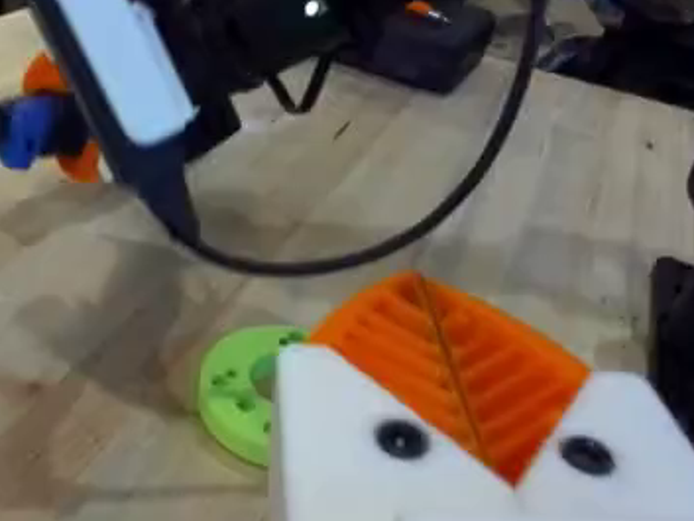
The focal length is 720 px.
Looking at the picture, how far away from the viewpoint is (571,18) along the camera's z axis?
63.84 inches

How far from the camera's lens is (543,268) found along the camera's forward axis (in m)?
0.551

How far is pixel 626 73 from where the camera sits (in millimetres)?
1829

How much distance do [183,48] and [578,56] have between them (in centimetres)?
145.3

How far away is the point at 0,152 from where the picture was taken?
40.4cm

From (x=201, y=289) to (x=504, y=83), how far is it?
54.7 cm

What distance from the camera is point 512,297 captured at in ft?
1.675

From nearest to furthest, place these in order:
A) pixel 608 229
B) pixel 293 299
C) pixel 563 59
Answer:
pixel 293 299 → pixel 608 229 → pixel 563 59

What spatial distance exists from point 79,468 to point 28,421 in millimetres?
39

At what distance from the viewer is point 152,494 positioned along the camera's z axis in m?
0.318

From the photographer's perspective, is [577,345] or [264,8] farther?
[577,345]

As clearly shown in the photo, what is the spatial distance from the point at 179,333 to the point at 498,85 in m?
0.576

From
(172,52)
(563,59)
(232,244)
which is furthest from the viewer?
(563,59)

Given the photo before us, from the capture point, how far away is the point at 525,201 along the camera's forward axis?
0.635 metres

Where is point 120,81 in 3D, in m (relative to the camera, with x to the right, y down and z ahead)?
(-0.081, -0.064, 0.248)

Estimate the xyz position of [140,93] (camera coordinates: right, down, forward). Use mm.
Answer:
(-75, -61, 253)

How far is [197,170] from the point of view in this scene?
0.569 m

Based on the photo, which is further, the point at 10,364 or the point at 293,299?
the point at 293,299

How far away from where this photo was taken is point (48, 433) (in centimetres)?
33.1

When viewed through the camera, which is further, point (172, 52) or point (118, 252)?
point (118, 252)

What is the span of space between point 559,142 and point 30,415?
0.588 m

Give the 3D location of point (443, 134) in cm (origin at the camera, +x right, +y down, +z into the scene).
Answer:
(9.1, -12.2, 71.4)

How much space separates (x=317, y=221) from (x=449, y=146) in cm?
20.9
